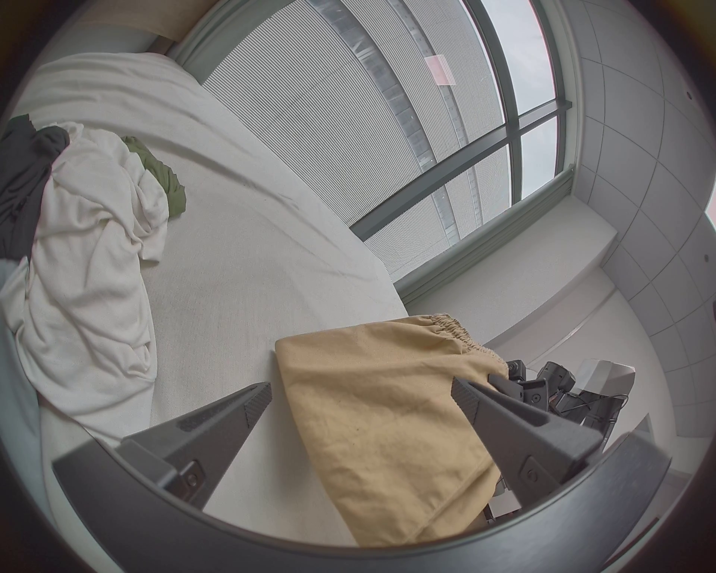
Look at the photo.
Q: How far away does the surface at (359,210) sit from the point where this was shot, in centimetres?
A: 136.7 centimetres.
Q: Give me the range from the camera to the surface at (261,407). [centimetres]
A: 7.7 centimetres.
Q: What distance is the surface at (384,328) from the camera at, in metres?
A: 0.245 metres.
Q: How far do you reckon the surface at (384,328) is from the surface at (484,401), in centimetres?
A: 18.2 centimetres.
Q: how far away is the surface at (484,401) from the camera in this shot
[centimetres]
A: 6.3 centimetres.
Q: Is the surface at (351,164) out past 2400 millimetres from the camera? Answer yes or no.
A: No.
